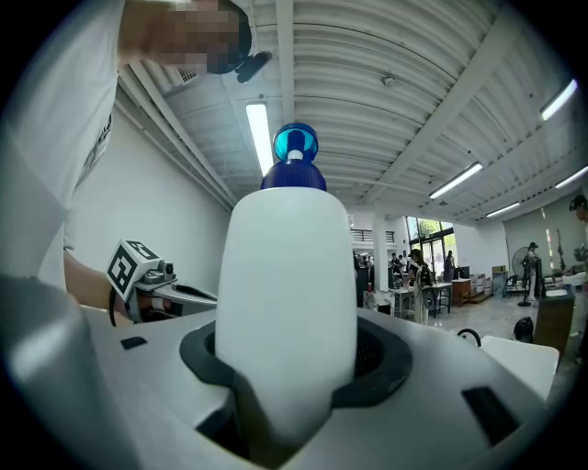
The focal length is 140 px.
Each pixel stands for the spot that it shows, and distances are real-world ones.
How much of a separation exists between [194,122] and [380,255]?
3906mm

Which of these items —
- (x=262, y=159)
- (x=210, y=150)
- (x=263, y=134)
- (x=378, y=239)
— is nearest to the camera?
(x=263, y=134)

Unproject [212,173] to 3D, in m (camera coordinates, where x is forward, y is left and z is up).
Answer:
(1.769, 1.203, 0.886)

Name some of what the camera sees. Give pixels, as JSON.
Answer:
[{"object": "bottle", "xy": [288, 295]}]

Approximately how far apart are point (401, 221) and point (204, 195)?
29.827 feet

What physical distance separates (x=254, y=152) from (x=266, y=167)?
13.63 inches

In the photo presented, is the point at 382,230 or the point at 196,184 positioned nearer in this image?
the point at 196,184

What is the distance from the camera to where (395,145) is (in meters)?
1.464

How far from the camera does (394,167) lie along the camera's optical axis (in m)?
1.780

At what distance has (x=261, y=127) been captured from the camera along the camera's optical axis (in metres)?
1.103

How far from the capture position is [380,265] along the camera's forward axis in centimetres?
261.6

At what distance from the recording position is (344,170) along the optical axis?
7.059 ft

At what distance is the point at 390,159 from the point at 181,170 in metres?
3.211

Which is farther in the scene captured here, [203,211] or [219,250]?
[219,250]

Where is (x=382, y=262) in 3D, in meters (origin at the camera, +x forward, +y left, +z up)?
(2.631, -1.867, -0.594)

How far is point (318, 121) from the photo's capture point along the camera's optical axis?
53.14 inches

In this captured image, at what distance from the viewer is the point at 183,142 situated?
122.8cm

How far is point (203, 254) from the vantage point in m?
2.335
